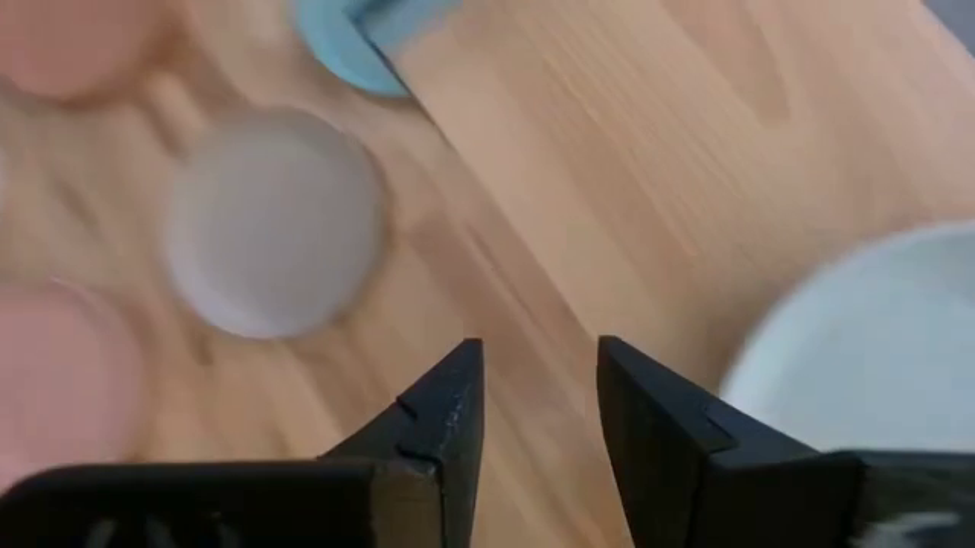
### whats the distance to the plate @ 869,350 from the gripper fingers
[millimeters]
171 millimeters

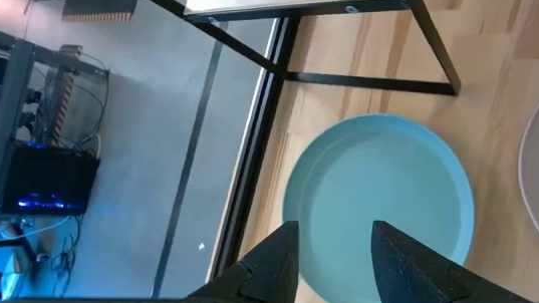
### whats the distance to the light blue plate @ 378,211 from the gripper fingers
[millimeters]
209 millimeters

